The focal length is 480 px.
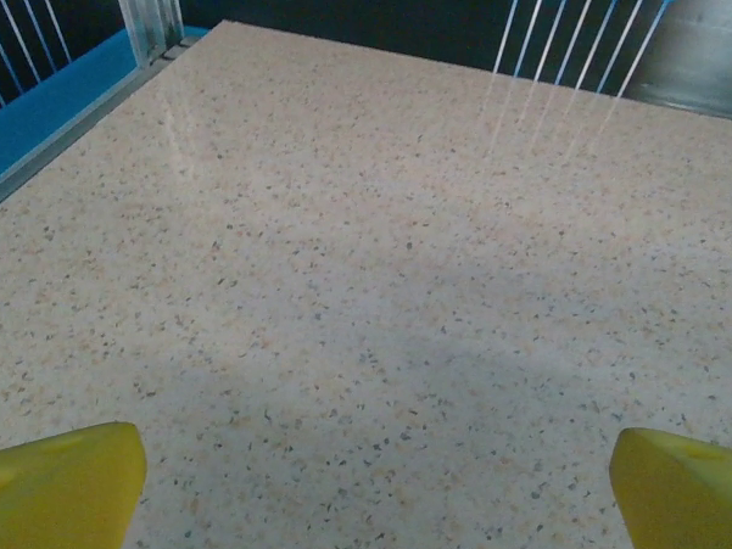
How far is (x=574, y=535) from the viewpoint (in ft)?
0.56

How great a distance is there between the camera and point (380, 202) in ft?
0.94

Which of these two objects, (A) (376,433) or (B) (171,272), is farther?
(B) (171,272)

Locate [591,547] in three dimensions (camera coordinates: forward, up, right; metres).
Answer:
(0.167, -0.098, 0.081)

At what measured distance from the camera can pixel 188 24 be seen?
18.31 inches

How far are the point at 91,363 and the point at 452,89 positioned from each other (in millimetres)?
332

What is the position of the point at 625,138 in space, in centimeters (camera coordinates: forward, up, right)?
(36.8, 10.7, 20.3)

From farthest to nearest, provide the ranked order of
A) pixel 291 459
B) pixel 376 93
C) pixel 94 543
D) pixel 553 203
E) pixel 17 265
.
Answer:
pixel 376 93, pixel 553 203, pixel 17 265, pixel 291 459, pixel 94 543

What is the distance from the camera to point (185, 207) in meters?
0.27

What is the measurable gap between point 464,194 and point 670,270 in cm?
12.7

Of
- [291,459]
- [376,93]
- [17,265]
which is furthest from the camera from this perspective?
[376,93]

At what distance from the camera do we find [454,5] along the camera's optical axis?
0.40 metres

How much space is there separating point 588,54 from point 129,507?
453 mm

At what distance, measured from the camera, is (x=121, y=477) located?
87 mm

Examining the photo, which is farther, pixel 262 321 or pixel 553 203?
pixel 553 203

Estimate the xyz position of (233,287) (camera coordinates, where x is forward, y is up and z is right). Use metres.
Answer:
(0.232, -0.007, -0.065)

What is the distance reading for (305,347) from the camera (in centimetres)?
21.3

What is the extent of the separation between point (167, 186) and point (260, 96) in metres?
0.12

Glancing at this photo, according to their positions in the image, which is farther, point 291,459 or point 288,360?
point 288,360

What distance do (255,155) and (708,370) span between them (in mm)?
280

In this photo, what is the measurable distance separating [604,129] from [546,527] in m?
0.32

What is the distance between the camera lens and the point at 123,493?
3.45 inches

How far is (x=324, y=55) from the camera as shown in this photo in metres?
0.42
